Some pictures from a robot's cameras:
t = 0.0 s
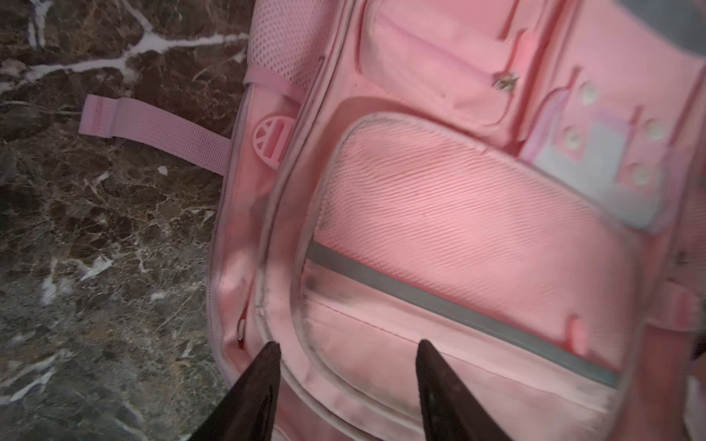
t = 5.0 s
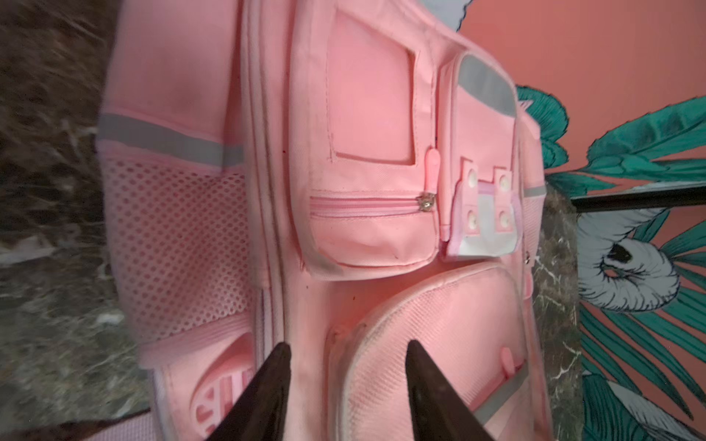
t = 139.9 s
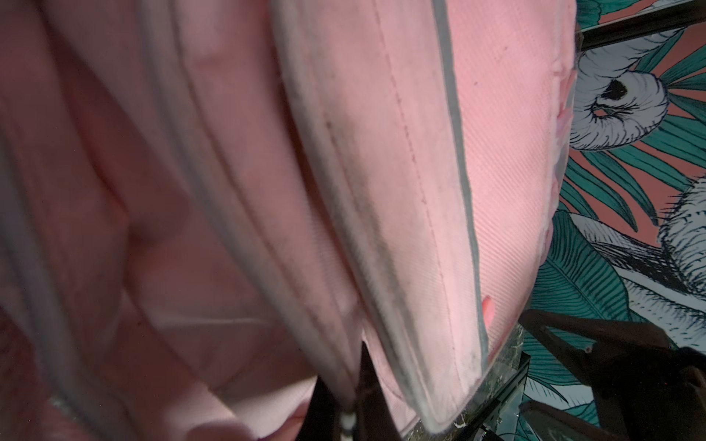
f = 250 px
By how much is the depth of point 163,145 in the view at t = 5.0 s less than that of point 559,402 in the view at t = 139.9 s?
19.6 in

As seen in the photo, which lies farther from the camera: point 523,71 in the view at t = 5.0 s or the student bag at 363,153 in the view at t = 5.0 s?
Point 523,71 in the view at t = 5.0 s

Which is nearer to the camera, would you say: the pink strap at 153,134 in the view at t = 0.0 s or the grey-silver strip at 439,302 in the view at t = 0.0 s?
The grey-silver strip

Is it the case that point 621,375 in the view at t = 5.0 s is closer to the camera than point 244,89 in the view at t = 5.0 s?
No

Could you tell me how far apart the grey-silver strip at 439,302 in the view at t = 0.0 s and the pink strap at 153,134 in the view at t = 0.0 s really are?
8.3 in

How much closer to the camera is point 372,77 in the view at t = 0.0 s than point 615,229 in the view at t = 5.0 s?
17.7 in

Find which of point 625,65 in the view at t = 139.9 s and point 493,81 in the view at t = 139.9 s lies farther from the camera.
Point 625,65 in the view at t = 139.9 s

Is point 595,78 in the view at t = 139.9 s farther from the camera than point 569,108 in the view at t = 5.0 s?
Yes

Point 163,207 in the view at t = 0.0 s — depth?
6.9 in

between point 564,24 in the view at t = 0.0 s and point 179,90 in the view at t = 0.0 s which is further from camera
Point 179,90 in the view at t = 0.0 s

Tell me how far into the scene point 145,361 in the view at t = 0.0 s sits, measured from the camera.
6.6 in

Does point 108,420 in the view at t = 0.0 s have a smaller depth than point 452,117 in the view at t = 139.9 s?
No

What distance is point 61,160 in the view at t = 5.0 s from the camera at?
4.4 in

